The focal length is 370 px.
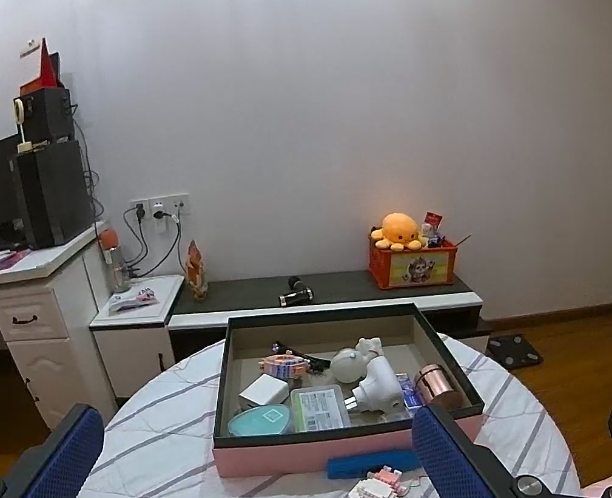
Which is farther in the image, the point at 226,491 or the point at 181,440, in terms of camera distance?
the point at 181,440

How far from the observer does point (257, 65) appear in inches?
51.97

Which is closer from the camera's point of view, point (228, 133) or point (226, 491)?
point (226, 491)

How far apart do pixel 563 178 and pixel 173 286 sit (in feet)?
6.462

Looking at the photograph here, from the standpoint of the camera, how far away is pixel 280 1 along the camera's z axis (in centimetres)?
124.7

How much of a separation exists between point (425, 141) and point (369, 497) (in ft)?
4.781

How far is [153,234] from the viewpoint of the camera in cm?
145.7

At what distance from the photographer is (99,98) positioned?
126.3 centimetres

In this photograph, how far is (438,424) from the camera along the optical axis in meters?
0.091

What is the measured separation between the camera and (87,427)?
0.080 meters

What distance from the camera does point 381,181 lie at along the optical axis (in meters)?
1.521

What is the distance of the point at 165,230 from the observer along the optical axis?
1.460 m

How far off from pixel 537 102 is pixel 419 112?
0.685m

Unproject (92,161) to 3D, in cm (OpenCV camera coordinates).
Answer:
(-85.9, -38.7, 133.7)

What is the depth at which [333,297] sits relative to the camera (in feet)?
4.513

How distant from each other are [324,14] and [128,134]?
0.917 metres

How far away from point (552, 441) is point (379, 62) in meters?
1.421

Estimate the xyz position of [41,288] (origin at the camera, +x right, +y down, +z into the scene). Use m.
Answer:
(-0.801, 0.100, 0.931)

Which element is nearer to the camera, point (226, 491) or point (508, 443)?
point (226, 491)

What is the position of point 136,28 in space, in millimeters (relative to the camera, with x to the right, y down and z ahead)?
(-625, -908, 1198)

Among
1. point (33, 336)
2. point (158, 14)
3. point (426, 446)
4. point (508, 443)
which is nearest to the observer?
point (426, 446)

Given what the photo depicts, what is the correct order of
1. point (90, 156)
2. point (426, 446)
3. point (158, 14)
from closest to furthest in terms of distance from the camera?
point (426, 446)
point (158, 14)
point (90, 156)

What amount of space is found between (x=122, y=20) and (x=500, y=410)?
1.671 m
